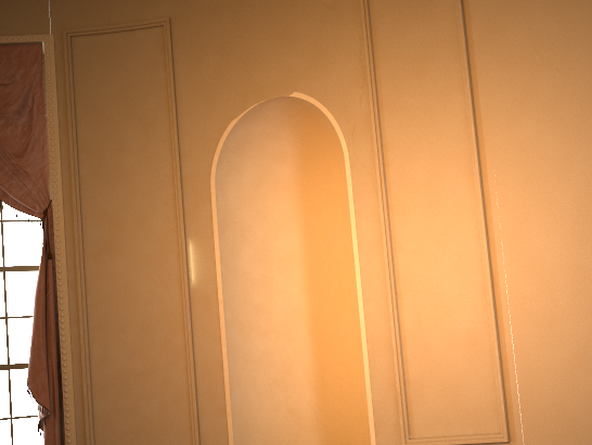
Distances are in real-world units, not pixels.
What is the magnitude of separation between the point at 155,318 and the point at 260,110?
4.76ft

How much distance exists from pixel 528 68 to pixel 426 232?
1.06 metres

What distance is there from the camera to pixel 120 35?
6.45 metres

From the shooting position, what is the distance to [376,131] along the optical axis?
219 inches

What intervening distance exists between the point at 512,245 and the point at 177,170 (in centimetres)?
232

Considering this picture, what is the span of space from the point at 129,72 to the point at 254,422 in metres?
2.37

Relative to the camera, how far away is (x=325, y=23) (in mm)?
5897

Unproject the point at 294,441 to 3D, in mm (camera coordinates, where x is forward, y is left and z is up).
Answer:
(6074, 12, -1384)

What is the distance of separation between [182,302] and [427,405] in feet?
5.69

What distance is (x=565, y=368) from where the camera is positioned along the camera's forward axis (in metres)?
4.51

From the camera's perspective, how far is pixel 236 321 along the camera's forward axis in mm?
6059

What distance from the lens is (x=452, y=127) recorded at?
5.22 m

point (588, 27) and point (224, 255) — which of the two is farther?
point (224, 255)

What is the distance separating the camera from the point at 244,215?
247 inches

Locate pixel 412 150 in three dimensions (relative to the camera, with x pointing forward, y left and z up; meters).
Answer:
(5.41, -0.66, 0.41)

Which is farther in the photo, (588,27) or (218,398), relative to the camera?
(218,398)

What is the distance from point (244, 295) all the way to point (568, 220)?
2.35 metres

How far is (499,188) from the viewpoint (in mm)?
4937

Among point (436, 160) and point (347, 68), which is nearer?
point (436, 160)

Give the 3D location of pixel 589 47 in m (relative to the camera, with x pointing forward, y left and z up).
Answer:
(4.43, -1.37, 0.82)

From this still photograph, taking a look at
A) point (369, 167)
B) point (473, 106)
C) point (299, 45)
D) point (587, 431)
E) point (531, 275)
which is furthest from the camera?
point (299, 45)

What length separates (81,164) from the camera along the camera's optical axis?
6.34 meters

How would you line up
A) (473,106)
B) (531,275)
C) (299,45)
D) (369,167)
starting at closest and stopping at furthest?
(531,275), (473,106), (369,167), (299,45)
